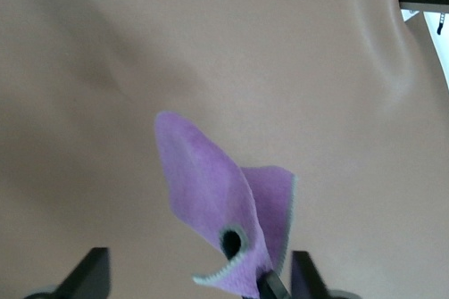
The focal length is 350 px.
(1) In the left-right direction, how far is the towel at x=236, y=205 from the fingers?
Solution: right by 0.7 inches
(2) I need the approach-axis distance from the fingertips to the towel at x=236, y=205.
Solution: 1.4 inches
